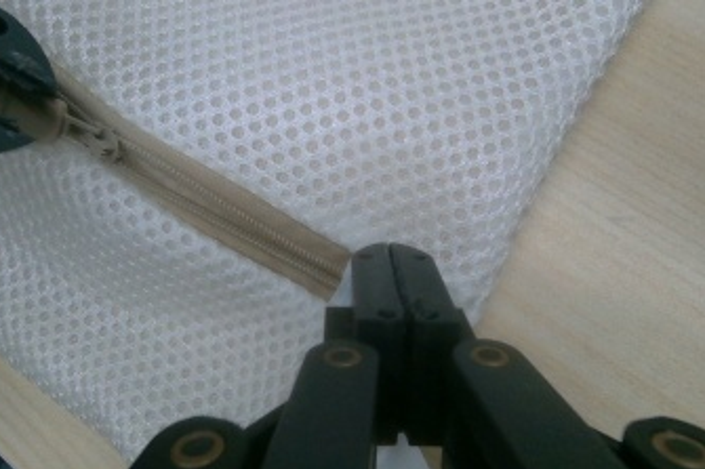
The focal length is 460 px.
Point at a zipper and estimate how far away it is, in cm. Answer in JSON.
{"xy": [217, 207], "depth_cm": 11.3}
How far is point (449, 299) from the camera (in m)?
0.072
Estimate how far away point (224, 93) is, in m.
0.116
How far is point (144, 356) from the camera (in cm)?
11.1
